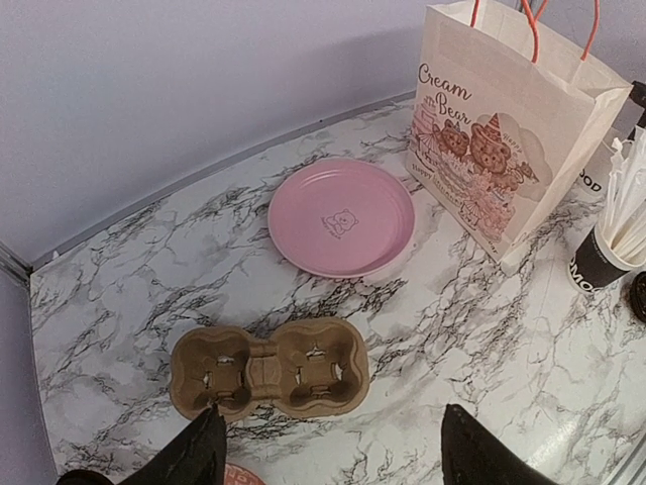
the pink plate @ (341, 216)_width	8 inches
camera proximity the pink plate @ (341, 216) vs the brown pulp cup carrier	the brown pulp cup carrier
